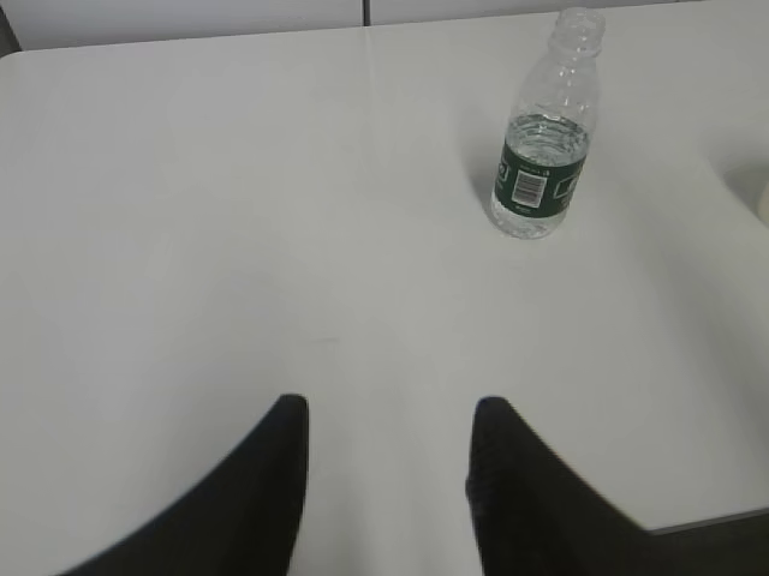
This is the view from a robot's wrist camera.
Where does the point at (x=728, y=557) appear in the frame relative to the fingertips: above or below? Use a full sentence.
The point at (x=728, y=557) appears below the fingertips in the frame.
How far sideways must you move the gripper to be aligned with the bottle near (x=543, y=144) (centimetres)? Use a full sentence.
Measured left/right from the fingertips, the bottle near (x=543, y=144) sits 9.9 cm to the right.
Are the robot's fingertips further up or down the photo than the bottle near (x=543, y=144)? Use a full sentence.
The robot's fingertips are further down in the photo.
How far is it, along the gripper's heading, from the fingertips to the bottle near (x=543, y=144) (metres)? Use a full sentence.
The approach-axis offset between the TCP and the bottle near (x=543, y=144) is 0.291 m.
